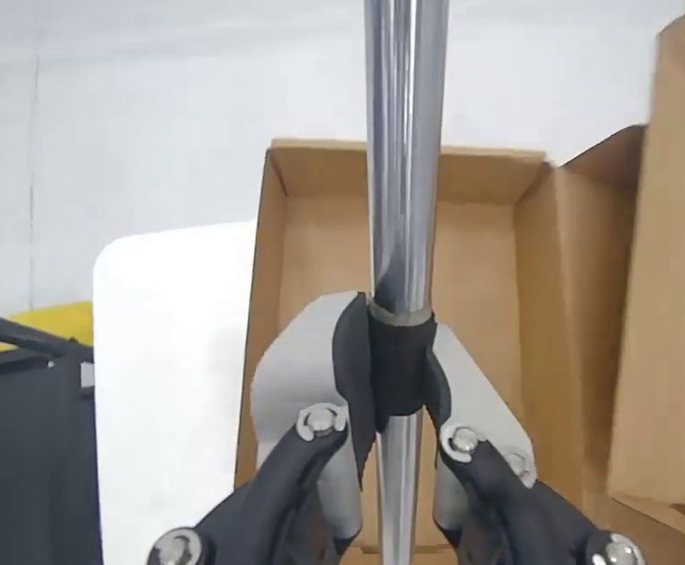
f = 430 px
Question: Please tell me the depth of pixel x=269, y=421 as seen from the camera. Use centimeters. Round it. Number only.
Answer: 10

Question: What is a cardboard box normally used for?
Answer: Storing or transporting items.

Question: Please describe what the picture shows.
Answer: A gripper with grey and black fingers holds a shiny metal rod by a black section above an open, empty cardboard box, with a white surface to the left and more cardboard to the right.

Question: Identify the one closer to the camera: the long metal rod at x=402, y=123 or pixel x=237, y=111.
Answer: long metal rod at x=402, y=123

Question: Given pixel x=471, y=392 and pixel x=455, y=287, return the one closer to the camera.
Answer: pixel x=471, y=392

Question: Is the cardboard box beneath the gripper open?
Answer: Yes, it is open.

